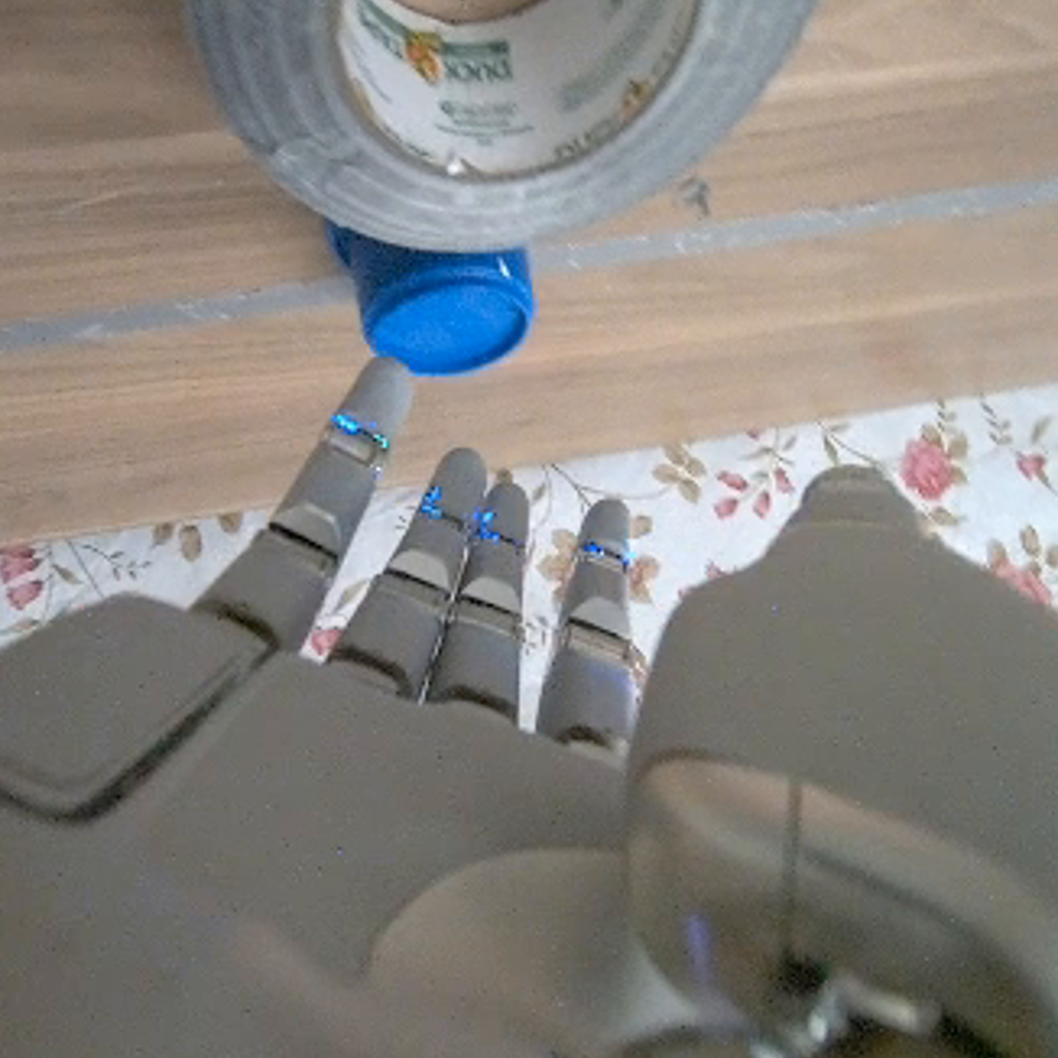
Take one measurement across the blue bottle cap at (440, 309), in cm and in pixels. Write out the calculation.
Actual span ≈ 6.5 cm
Endpoints: (359, 299), (533, 321)
Span in the image = √((533 - 359)² + (321 - 299)²) = 175 px
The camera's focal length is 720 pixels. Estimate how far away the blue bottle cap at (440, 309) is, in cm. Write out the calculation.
Depth = focal length × actual span / span in the image = 720 × 6.5 / 175 = 26.7 cm
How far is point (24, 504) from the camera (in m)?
0.460
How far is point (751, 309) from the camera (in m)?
0.399
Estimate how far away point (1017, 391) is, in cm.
62.2
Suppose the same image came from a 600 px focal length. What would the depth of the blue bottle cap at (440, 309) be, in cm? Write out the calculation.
Depth = focal length × actual span / span in the image = 600 × 6.5 / 175 = 22.3 cm
